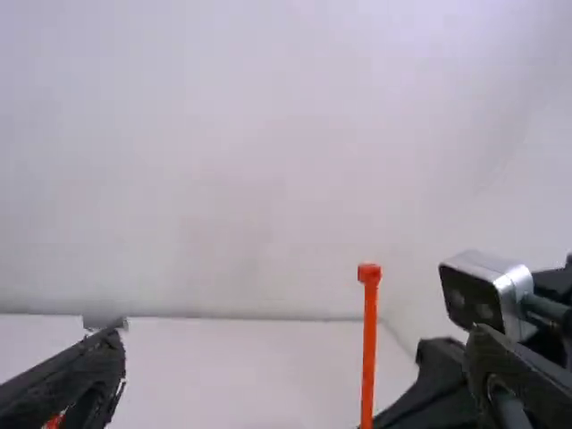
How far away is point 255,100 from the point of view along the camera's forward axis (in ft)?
1.688

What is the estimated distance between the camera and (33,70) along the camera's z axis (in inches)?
14.53

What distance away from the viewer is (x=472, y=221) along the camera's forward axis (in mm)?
948

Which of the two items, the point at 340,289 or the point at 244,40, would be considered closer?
the point at 244,40

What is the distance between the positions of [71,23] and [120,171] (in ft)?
0.575

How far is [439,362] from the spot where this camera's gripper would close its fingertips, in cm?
14.7

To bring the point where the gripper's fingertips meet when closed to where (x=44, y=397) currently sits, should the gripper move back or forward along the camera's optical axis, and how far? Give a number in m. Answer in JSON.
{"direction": "back", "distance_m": 0.029}

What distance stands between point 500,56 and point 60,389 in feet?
2.989

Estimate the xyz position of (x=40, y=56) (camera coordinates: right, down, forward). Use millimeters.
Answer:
(-269, -171, 367)

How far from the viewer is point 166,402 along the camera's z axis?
0.490 meters

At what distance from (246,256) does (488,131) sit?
66.3 centimetres

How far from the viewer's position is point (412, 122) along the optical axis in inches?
27.85

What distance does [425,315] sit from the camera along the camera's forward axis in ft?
3.236

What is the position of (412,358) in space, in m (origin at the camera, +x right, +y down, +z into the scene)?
(0.327, 0.389, 0.957)

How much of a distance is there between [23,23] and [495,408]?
488mm

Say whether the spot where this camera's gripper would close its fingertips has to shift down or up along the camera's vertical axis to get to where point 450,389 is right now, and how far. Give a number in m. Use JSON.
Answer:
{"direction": "down", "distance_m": 0.055}

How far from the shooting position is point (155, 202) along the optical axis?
1.702ft

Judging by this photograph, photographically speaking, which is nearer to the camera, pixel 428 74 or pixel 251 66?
pixel 251 66

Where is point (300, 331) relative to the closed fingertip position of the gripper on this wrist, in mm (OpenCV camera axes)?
(16, 227, 711)

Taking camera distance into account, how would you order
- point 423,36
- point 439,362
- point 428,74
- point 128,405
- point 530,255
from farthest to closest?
point 530,255 → point 428,74 → point 423,36 → point 128,405 → point 439,362

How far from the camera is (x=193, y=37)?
436mm

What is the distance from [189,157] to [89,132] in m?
0.129

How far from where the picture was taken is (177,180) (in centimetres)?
51.8

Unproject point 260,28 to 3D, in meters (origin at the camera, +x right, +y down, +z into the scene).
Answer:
(-0.045, -0.259, 0.472)

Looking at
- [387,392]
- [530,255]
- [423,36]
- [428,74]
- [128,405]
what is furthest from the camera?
[530,255]

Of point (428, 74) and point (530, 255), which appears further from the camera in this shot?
point (530, 255)

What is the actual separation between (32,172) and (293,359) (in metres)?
0.551
